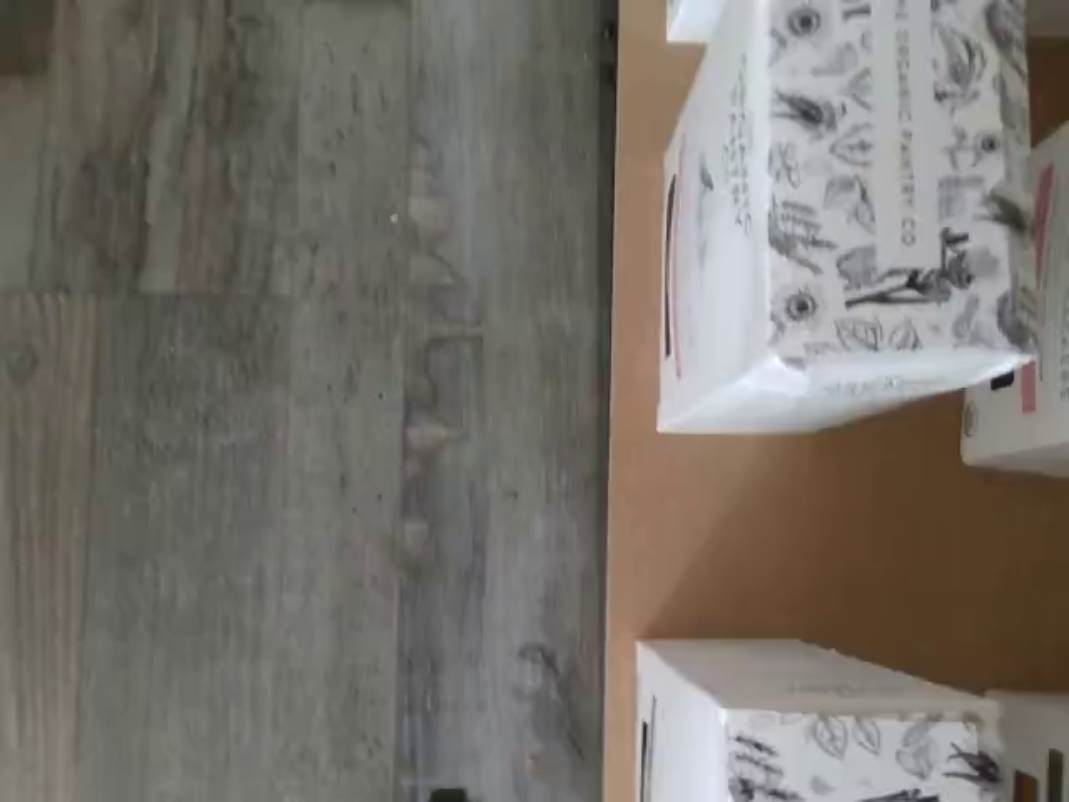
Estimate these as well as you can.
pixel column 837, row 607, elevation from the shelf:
0.0 inches
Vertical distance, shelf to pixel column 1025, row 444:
2.1 inches
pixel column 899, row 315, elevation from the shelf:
7.3 inches
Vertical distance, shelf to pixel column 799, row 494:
0.0 inches
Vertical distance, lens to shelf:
16.3 inches
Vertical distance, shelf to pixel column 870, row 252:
7.3 inches
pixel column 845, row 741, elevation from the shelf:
7.3 inches
